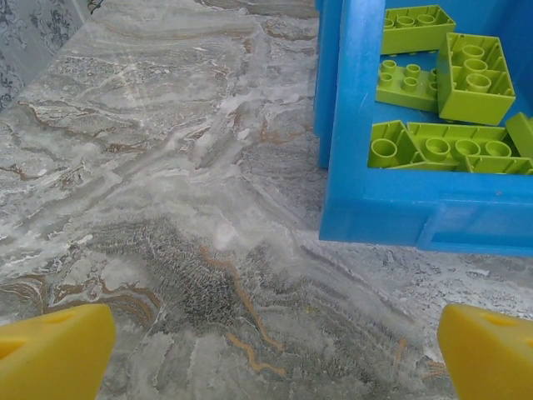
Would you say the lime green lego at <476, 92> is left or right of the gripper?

Right

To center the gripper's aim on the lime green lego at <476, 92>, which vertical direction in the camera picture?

Up

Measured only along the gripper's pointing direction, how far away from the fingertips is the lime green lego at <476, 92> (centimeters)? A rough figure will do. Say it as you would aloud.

Twelve centimetres

